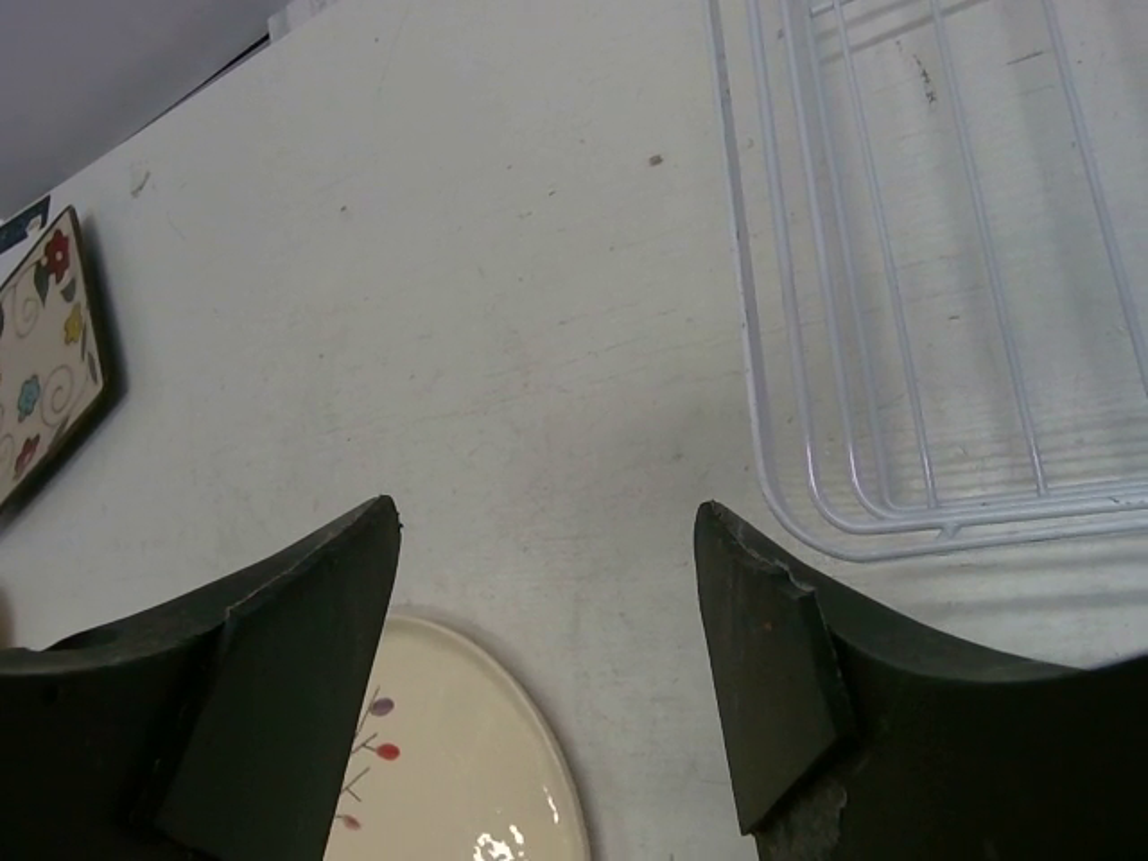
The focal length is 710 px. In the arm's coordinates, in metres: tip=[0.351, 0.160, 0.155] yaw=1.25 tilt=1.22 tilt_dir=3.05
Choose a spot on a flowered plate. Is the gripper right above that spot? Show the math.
Flowered plate: at (456, 770)
Going straight down, the gripper lands at: (750, 571)
Error right in the image ~ -0.138 m
Error up in the image ~ -0.083 m
Image right, in the arm's axes = (cos(yaw), sin(yaw)) = (cos(1.25), sin(1.25)) = (0.315, 0.949)
Image up, in the arm's axes = (-sin(yaw), cos(yaw)) = (-0.949, 0.315)
Move = error right * image right + error up * image up = -0.138 * (0.315, 0.949) + (-0.083) * (-0.949, 0.315) = (0.035, -0.157) m
Target = tip + move = (0.351, 0.160) + (0.035, -0.157) = (0.386, 0.003) m
Distance to move = sqrt(0.035**2 + (-0.157)**2) = 0.161 m
Lined up (within 0.02 m)? 0.161 >= 0.02, so no
